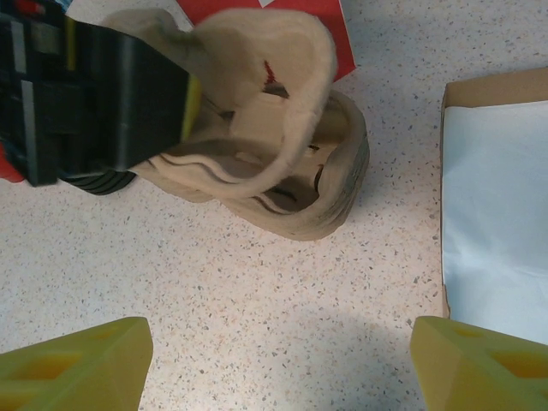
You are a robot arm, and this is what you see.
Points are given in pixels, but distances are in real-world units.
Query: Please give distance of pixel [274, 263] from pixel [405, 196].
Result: 12.7 centimetres
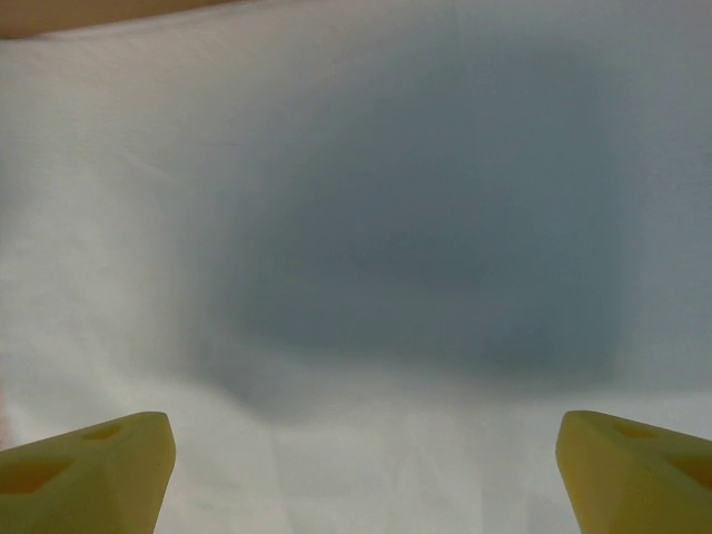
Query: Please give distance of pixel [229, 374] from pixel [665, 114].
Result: 12.7 centimetres
